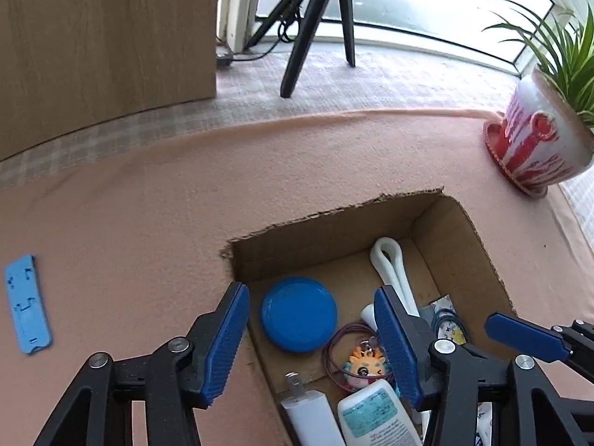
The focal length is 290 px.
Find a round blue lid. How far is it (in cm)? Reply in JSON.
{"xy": [299, 319], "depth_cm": 18.0}
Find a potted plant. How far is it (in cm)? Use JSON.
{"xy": [544, 137], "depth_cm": 27.7}
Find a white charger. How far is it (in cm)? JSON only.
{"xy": [315, 431], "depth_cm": 13.3}
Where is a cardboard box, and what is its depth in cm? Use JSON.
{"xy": [464, 230], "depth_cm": 19.8}
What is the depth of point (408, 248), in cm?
23.9
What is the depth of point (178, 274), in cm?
19.2
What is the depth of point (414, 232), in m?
0.239
